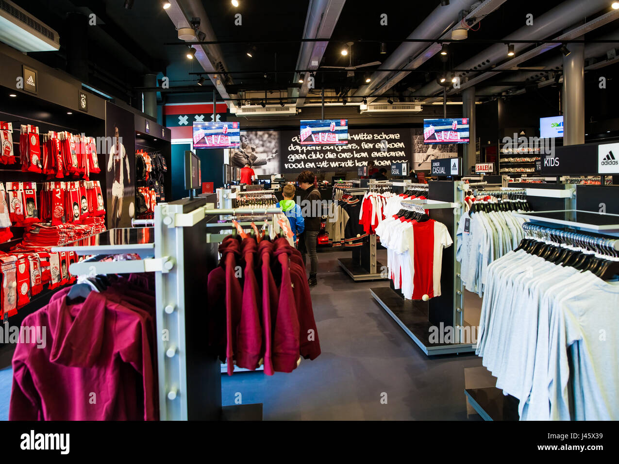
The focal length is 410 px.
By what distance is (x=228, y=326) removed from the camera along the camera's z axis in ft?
6.08

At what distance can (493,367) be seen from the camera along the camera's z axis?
2.26 meters

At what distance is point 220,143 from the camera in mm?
10059

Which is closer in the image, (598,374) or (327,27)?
(598,374)

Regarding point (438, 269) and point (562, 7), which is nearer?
point (438, 269)

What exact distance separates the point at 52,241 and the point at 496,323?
4719mm

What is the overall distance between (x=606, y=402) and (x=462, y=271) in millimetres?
2203

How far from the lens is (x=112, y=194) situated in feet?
22.6

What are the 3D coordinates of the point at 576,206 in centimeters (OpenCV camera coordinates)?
(177, -17, 270)

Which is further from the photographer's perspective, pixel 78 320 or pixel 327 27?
pixel 327 27

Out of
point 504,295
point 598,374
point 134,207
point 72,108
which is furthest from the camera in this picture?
point 134,207

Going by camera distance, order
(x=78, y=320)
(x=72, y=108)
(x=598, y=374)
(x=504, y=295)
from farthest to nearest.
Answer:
1. (x=72, y=108)
2. (x=504, y=295)
3. (x=598, y=374)
4. (x=78, y=320)

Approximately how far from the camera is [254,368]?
1.86 meters

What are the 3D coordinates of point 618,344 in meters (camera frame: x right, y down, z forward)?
(1.36, 0.49, 1.79)

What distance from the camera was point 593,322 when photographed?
1.78m

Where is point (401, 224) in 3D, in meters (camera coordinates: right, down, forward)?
(0.90, -0.07, 3.97)

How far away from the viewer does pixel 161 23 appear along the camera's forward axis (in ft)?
26.5

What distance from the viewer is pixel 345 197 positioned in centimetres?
777

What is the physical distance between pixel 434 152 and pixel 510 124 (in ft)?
7.87

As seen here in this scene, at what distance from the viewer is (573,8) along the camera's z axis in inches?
245

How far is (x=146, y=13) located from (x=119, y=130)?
7.50ft

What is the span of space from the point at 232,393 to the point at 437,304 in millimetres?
2223
